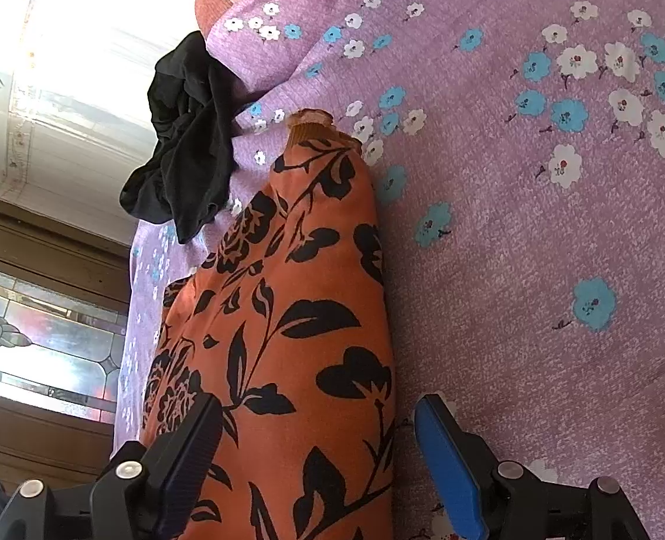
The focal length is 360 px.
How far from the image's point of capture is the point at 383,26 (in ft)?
0.921

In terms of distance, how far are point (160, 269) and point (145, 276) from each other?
0.107m

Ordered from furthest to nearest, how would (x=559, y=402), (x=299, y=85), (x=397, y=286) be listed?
(x=299, y=85) > (x=397, y=286) > (x=559, y=402)

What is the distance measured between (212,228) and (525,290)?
35.8 cm

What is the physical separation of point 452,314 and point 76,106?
1.022 metres

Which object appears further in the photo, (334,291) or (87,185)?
(87,185)

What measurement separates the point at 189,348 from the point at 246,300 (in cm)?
7.7

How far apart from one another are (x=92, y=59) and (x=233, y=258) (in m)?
0.801

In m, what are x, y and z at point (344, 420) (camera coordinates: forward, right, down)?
(0.118, 0.005, 0.053)

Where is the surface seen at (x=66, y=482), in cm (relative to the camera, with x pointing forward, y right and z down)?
(64.0, -71.3, 55.5)

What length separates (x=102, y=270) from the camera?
1.004 m

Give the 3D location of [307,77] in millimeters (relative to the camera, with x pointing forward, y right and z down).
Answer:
(340, -24, -203)

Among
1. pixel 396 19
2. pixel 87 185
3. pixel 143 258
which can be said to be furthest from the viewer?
pixel 87 185

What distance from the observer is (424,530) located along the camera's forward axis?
11.2 centimetres

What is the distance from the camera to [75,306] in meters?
0.897

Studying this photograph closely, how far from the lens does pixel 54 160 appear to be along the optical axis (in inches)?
32.67

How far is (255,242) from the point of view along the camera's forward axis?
228mm

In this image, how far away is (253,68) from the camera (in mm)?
427

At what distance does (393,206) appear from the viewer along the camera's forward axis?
0.197 metres

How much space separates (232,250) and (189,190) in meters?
0.268

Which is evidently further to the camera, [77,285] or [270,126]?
[77,285]

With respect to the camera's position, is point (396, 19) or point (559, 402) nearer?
point (559, 402)

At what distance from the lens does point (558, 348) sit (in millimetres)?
107
